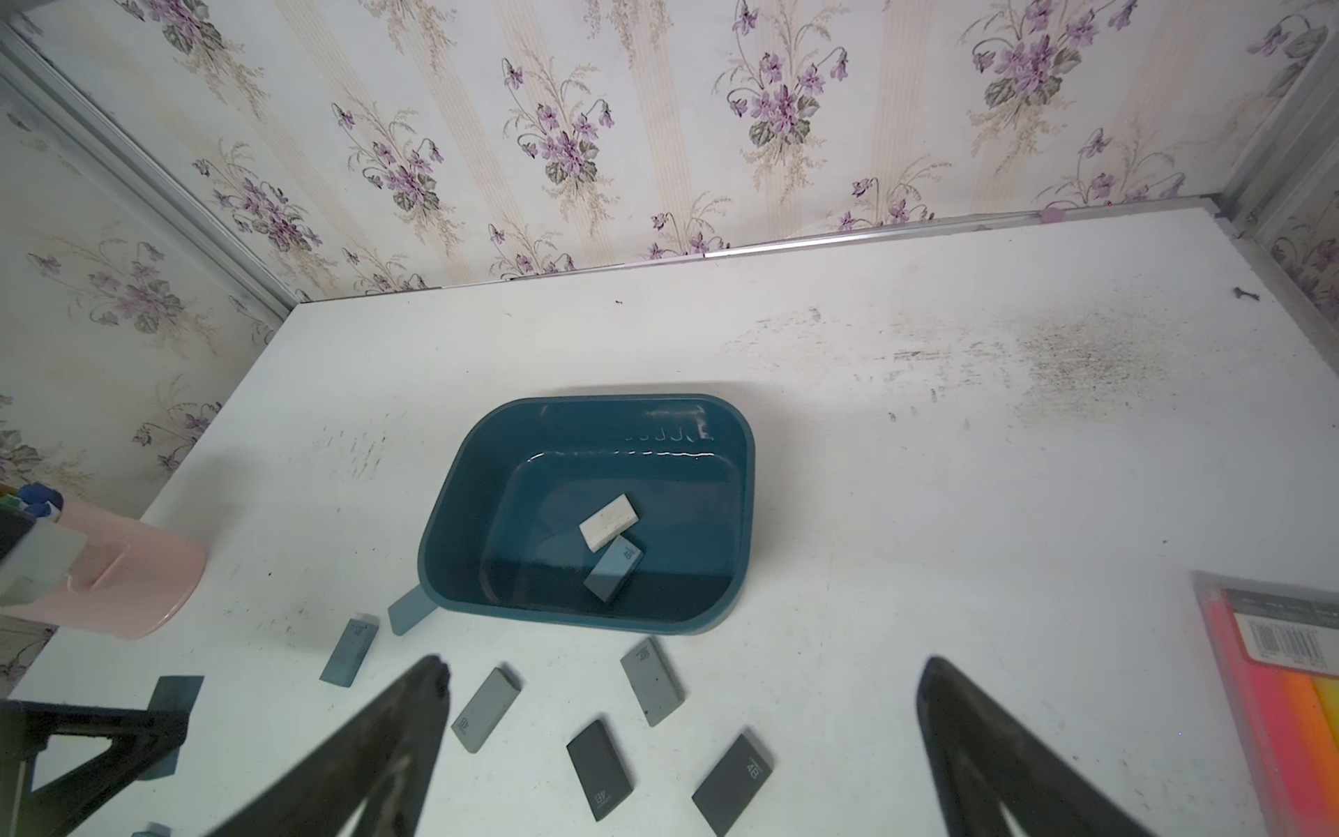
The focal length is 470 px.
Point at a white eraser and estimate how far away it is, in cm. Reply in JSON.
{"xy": [607, 524], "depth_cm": 38.4}
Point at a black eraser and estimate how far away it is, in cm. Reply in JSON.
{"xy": [602, 774], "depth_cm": 29.6}
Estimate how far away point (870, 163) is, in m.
0.505
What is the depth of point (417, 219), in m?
0.610
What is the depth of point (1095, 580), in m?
0.300
